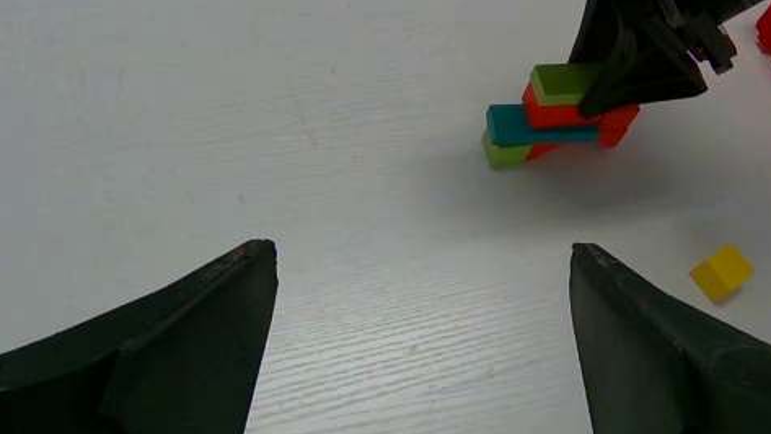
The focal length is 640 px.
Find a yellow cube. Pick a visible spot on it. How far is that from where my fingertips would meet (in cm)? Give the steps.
Where the fingertips would meet: at (419, 256), depth ≈ 14.9 cm
Yellow cube: at (724, 271), depth ≈ 41.4 cm
Ahead = object depth − fingertip depth = 41.4 − 14.9 = 26.5 cm
Right of the fingertips ≈ 18.9 cm
Down from the fingertips ≈ 4.0 cm
Total distance = √(ahead² + right² + down²) = √(26.5² + 18.9² + 4.0²) = 32.8 cm
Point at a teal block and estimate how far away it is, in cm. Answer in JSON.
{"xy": [511, 129], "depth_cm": 42.8}
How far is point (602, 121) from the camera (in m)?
0.44
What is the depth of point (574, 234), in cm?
43.8
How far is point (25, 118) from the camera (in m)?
0.42
